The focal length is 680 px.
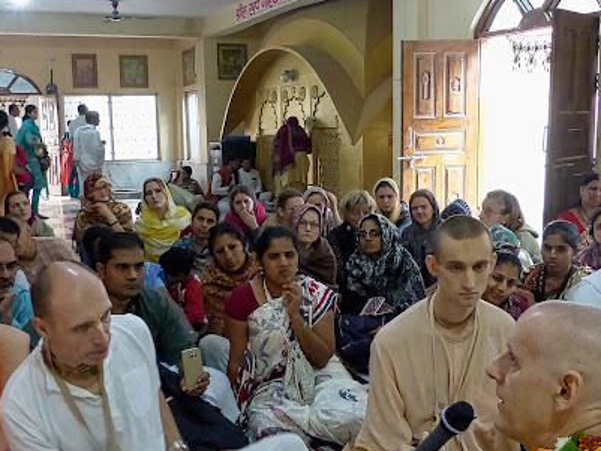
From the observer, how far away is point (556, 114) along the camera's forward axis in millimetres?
6011

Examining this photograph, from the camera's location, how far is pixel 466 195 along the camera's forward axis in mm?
8021

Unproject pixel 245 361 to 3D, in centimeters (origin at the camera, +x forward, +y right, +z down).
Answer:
(349, -29, 70)

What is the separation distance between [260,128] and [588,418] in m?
12.8

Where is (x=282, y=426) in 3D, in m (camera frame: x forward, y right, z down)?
(3.21, -0.09, 0.95)

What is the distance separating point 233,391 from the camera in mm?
3625

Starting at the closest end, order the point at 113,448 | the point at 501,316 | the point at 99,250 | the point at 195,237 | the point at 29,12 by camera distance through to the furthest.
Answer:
the point at 113,448, the point at 501,316, the point at 99,250, the point at 195,237, the point at 29,12

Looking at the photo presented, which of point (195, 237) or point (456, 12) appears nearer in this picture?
point (195, 237)

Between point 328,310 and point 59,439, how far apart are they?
5.61ft

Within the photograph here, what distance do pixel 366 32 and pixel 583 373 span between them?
9.58 meters

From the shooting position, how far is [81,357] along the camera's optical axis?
2081 millimetres

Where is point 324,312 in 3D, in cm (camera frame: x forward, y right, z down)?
(351, 12, 45)

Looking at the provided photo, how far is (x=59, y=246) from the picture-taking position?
14.8 ft

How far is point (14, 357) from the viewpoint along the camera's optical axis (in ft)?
9.21

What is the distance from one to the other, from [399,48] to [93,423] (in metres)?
7.19

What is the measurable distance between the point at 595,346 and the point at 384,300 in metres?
3.38

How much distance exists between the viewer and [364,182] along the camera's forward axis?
406 inches

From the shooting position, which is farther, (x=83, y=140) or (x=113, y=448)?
(x=83, y=140)

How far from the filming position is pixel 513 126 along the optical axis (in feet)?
30.2

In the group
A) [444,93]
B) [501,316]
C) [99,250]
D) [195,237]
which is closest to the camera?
[501,316]

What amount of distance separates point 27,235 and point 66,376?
8.17 feet

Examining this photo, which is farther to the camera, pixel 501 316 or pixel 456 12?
pixel 456 12

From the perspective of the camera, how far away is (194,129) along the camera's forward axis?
16.1 m
